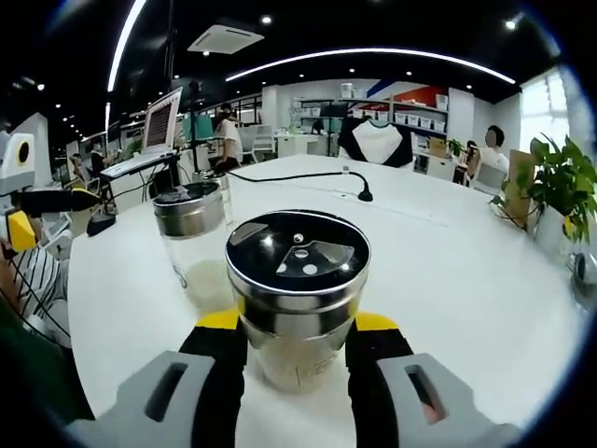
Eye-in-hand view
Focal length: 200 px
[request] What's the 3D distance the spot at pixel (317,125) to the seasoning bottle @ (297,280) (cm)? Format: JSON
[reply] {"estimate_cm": 553.3}
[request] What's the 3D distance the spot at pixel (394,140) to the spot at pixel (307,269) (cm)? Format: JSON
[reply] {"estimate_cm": 123.9}
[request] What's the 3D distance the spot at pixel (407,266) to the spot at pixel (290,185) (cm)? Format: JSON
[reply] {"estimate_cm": 39.3}
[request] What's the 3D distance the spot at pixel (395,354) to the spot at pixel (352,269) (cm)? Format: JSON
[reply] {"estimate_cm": 4.1}
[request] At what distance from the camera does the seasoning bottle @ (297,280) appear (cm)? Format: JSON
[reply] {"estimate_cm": 5.7}
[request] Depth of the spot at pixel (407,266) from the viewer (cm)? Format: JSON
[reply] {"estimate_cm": 22.9}
